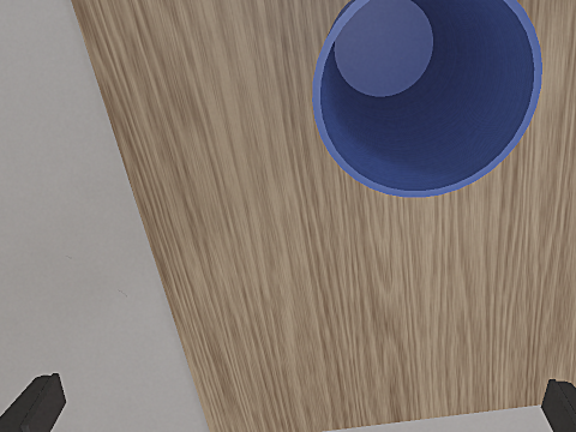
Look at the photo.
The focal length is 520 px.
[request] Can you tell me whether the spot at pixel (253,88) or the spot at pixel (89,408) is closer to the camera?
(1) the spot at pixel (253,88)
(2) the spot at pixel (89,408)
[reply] (1)
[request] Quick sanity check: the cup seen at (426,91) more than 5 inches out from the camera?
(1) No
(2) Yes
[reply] (2)
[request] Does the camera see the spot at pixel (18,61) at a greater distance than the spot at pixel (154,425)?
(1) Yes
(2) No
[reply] (2)
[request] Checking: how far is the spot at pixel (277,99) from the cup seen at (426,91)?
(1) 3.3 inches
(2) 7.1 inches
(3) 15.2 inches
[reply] (1)
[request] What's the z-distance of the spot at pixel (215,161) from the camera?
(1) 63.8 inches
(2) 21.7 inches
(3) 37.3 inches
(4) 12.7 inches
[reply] (4)
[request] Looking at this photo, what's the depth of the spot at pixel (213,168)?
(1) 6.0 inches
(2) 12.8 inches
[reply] (2)
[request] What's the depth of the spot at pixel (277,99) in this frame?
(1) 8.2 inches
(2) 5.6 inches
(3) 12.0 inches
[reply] (3)
